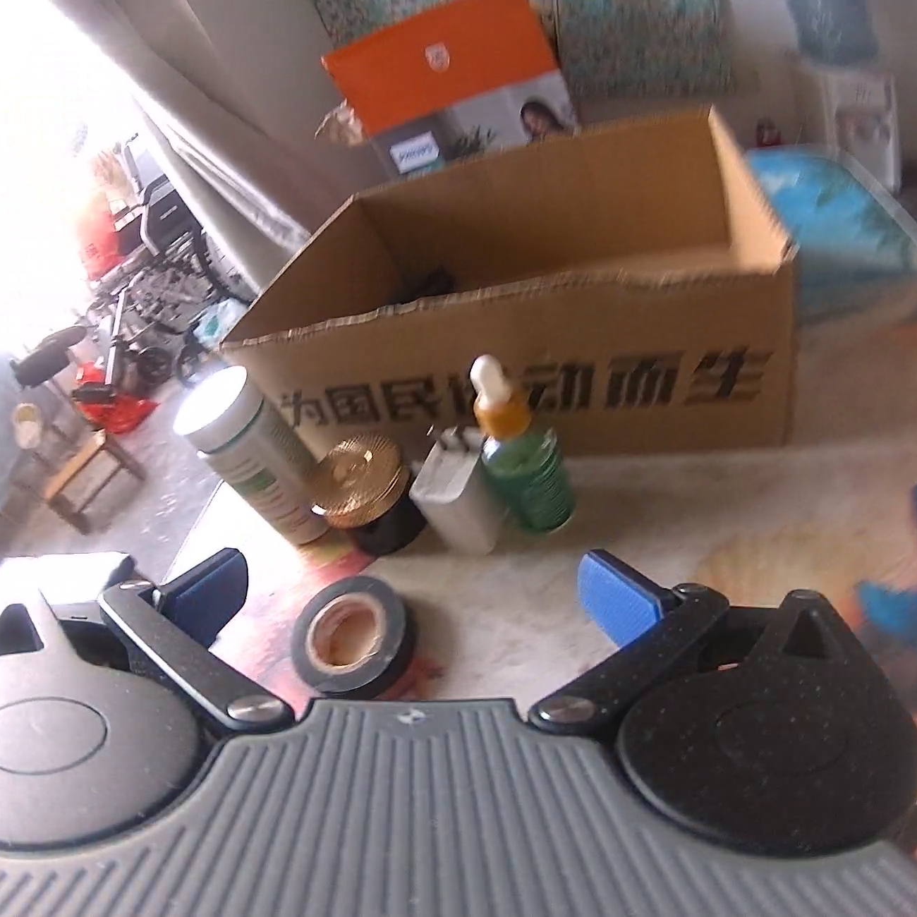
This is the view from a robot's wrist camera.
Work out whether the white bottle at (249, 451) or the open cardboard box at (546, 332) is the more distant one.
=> I think the white bottle.
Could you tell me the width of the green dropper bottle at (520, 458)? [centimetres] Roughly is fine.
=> Best guess: 3 cm.
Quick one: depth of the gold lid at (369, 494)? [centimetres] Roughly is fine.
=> The gold lid at (369, 494) sits about 27 cm away.
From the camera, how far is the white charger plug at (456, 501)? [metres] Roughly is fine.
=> Roughly 0.24 m from the viewpoint.
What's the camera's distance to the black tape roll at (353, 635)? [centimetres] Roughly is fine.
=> 26 cm, roughly.
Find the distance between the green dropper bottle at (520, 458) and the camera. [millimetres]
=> Close to 229 mm.
